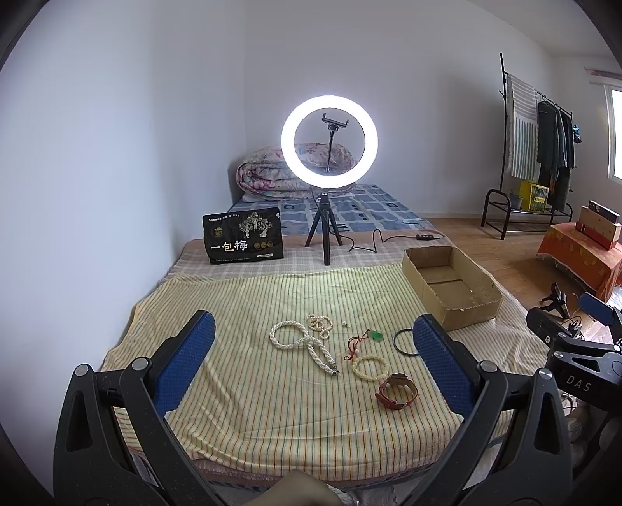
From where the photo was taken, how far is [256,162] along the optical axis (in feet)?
4.124

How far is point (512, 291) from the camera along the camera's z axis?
36.84 inches

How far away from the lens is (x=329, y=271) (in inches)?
24.07

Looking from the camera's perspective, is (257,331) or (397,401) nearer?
(397,401)

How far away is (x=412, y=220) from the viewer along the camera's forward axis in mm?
1032

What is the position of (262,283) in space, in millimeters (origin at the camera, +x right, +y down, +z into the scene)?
(-120, 91, 575)

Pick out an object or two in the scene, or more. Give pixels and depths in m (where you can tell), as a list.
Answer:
- small bead bracelet (320,324)
- pale bead bracelet (370,367)
- yellow striped cloth (249,311): 0.478 m
- black printed bag (243,240): 0.666 m
- tripod (325,220): 0.672 m
- long pearl necklace (311,345)

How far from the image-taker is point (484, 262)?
1237 mm

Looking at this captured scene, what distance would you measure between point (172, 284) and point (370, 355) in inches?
19.87

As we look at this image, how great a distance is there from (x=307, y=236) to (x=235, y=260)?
279mm

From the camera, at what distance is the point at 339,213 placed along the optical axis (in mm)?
1146

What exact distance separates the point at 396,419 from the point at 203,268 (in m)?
0.603

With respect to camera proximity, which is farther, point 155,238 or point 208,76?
point 208,76

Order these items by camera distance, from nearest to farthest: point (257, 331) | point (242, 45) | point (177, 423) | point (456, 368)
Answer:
1. point (456, 368)
2. point (177, 423)
3. point (257, 331)
4. point (242, 45)

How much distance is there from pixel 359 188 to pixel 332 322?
4.448 ft

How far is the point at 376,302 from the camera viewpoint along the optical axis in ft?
1.624

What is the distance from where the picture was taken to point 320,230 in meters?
0.926

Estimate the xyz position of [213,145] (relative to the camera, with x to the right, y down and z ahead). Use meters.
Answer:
(-0.473, -0.483, 1.014)
